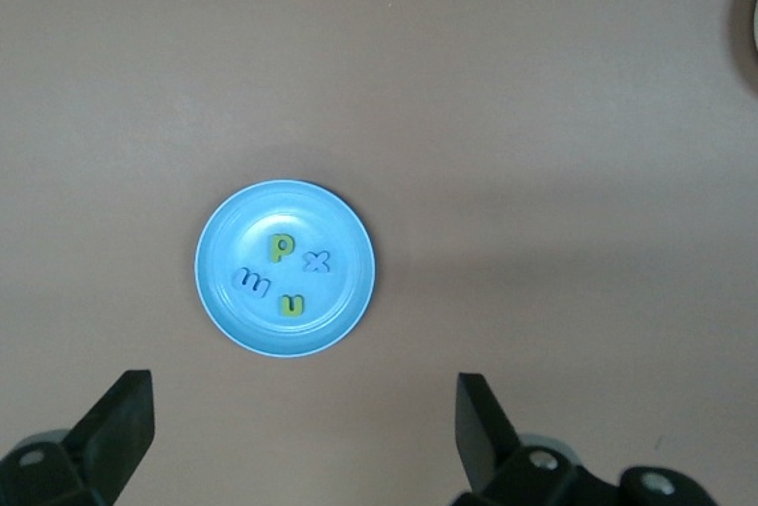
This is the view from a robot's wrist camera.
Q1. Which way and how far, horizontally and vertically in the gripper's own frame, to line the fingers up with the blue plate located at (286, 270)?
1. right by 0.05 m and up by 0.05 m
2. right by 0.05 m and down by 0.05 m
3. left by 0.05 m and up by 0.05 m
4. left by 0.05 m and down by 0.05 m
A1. 4.

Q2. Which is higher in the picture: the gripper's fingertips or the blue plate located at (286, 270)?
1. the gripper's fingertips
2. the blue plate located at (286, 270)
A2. 2.

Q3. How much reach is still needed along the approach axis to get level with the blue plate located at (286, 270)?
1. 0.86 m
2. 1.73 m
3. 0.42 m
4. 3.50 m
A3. 3.

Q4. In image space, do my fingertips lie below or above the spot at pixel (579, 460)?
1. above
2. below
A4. 1.

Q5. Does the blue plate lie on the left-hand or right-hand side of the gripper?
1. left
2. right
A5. 1.

